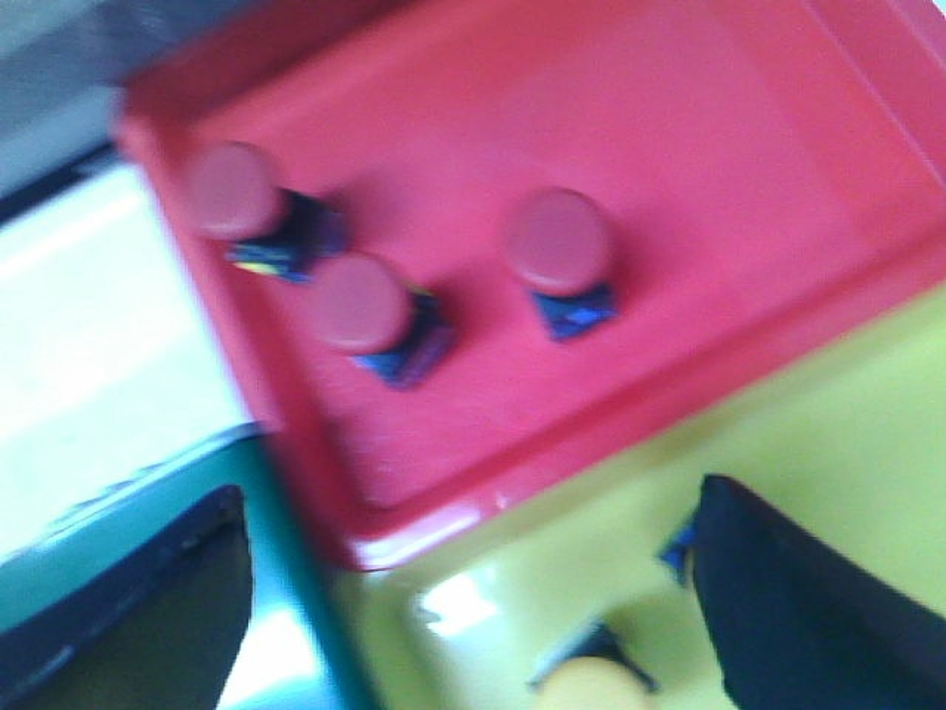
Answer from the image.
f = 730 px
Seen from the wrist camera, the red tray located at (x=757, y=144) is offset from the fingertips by 12.3 cm to the right.
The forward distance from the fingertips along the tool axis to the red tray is 23.6 cm.
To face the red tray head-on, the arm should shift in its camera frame up.
